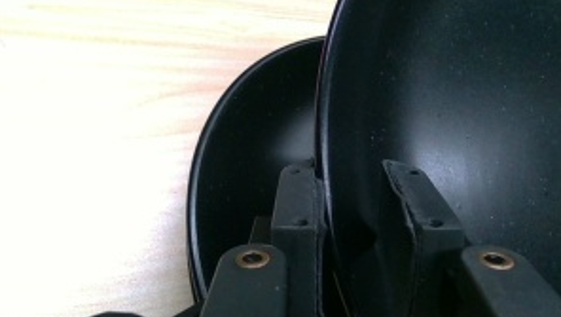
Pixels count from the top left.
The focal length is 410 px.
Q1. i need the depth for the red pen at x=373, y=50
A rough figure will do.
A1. No red pen in this image.

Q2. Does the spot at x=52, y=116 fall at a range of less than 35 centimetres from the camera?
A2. Yes.

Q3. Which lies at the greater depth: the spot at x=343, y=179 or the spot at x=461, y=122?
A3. The spot at x=461, y=122.

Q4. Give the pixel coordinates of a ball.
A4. Not in this picture.

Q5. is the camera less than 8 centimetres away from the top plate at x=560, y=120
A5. No.

